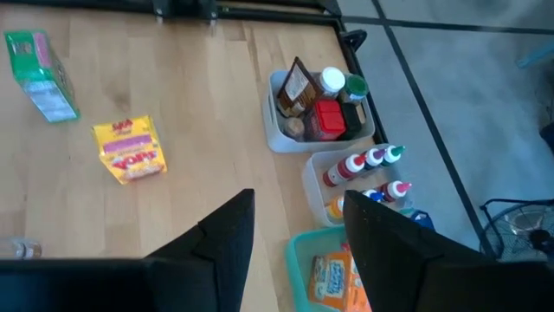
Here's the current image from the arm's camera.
[INFO] the yellow box at (130, 149) width (real): 7.1 cm
[INFO] range the yellow box at (130, 149) to the green box at (39, 74): 14.4 cm
[INFO] the green box at (39, 74) camera depth: 34.4 cm
